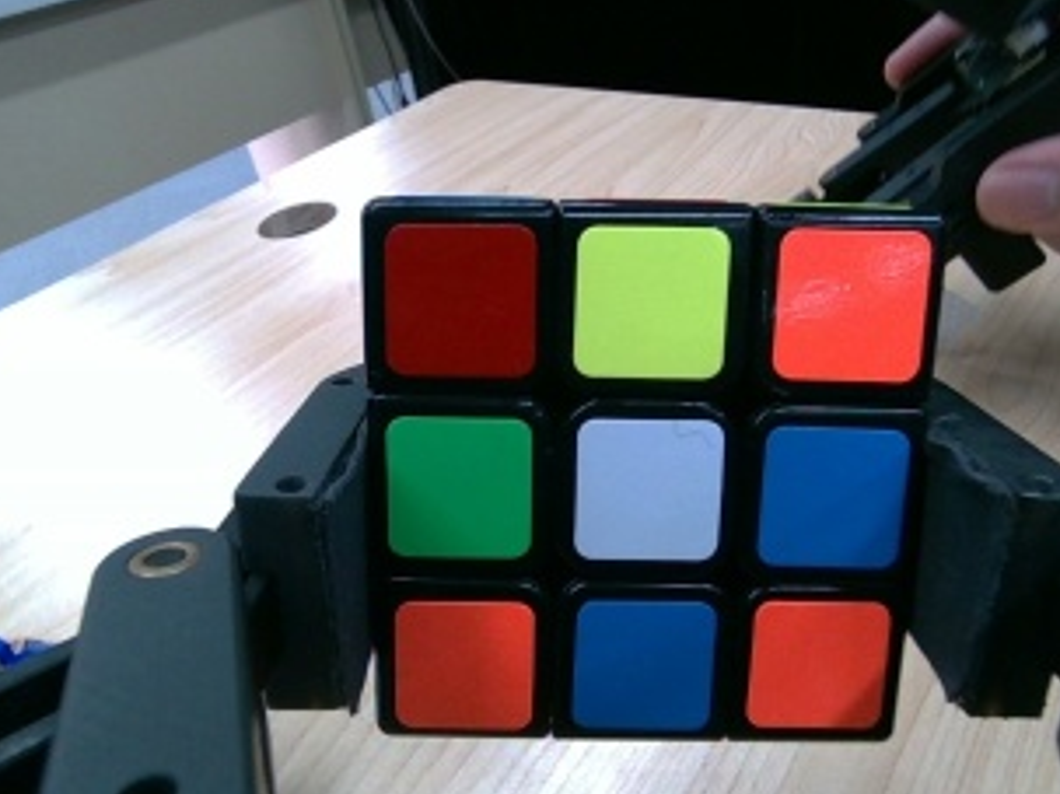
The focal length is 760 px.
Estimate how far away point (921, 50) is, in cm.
25.1
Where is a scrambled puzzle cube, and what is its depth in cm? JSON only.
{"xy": [652, 358], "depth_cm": 8.0}
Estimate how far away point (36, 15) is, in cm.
129.8
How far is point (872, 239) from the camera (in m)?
0.078
